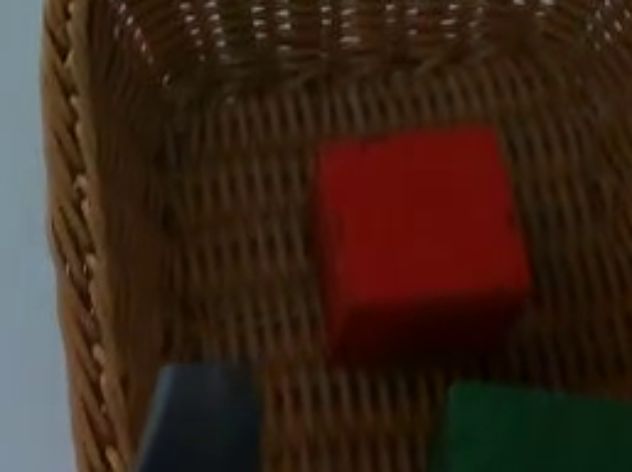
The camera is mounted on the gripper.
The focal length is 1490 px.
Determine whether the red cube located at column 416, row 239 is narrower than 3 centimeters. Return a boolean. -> false
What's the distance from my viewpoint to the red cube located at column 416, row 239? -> ~39.5 centimeters
